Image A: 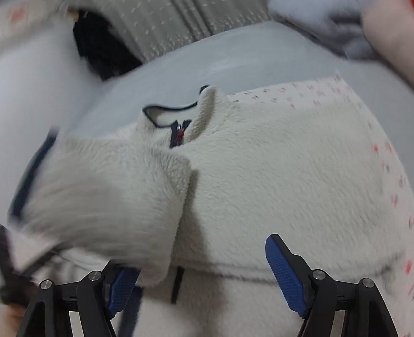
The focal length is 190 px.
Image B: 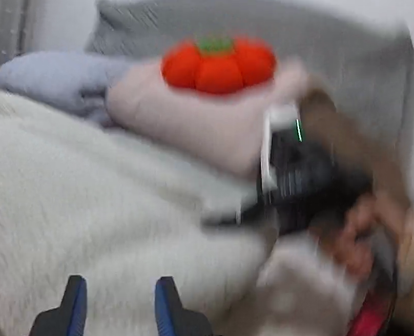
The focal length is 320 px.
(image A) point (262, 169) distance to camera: 19.9 centimeters
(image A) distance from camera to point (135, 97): 69.9 centimeters
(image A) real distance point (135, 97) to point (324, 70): 66.4 centimeters
